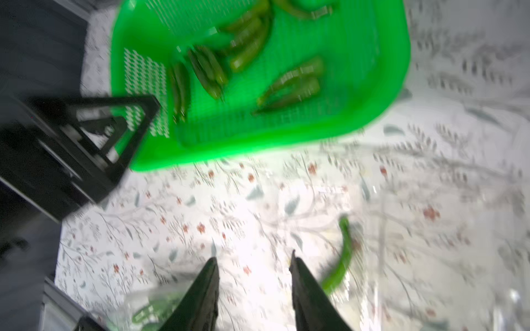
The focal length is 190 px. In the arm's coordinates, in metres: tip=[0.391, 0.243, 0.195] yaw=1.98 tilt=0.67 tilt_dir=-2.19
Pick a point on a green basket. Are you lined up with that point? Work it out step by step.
Green basket: at (151, 25)
Where the gripper would land if it went straight down: (307, 213)
Gap right in the image ≈ -0.253 m
Gap up in the image ≈ 0.296 m
Image right, in the arm's axes = (cos(yaw), sin(yaw)) = (cos(1.98), sin(1.98)) = (-0.398, 0.917)
Image up, in the arm's axes = (-sin(yaw), cos(yaw)) = (-0.917, -0.398)
Move = gap right * image right + gap up * image up = -0.253 * (-0.398, 0.917) + 0.296 * (-0.917, -0.398) = (-0.171, -0.350) m
New position = tip + move = (0.391, 0.243) + (-0.171, -0.350) = (0.220, -0.107) m
Length of the move = sqrt((-0.171)^2 + (-0.350)^2) = 0.390 m
Lined up (within 0.02 m)? 0.390 >= 0.02, so no
